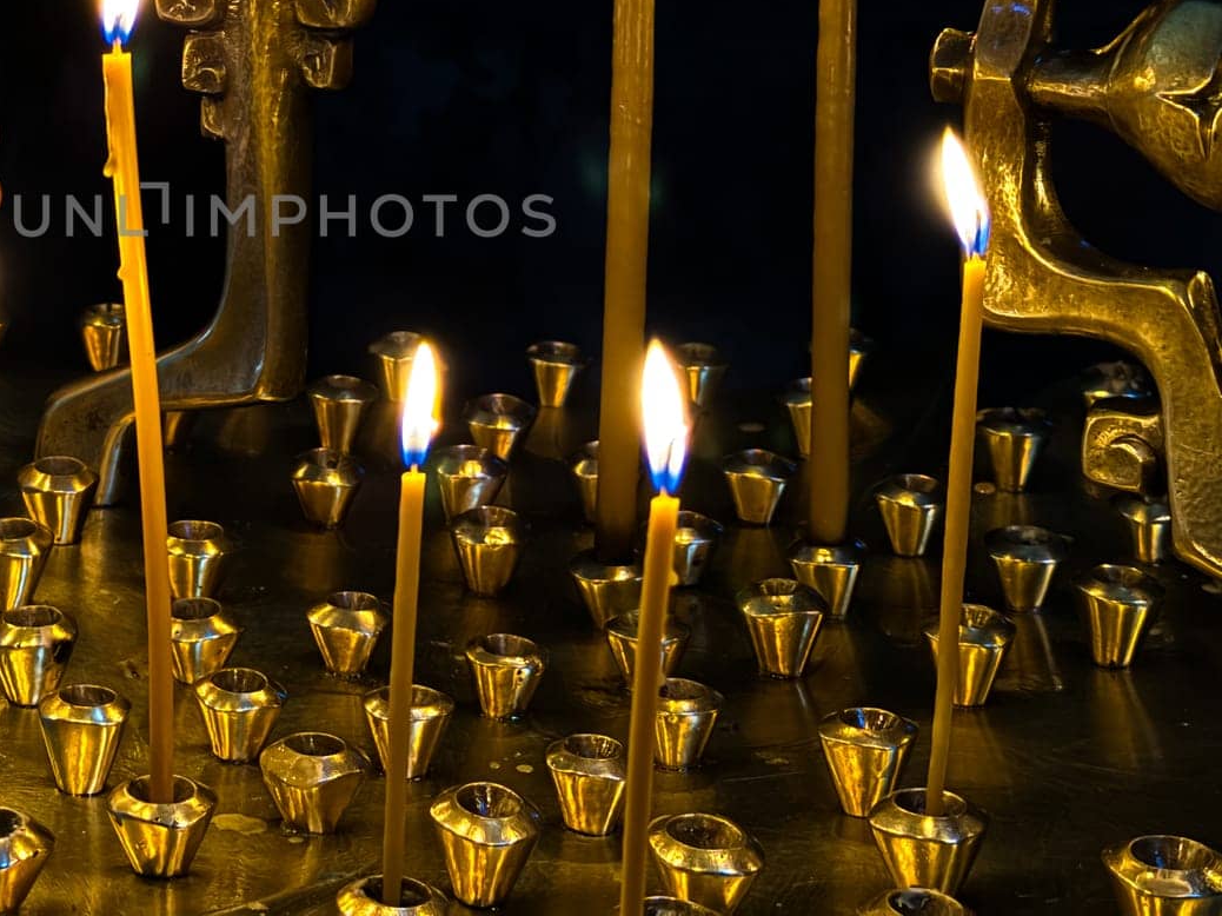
Prompt: Which is nearer to us in this shot, the lit candle at (633,105) or the golden candle holder at (927,840)?
Response: Pretty sure it's the golden candle holder.

Prompt: What's the z-distance of the surface at (927,1) from the camera?
Response: 115.3 centimeters, roughly.

Prompt: Between the surface at (286,203) and the surface at (1005,377), which is nearer the lens?
Response: That would be the surface at (286,203).

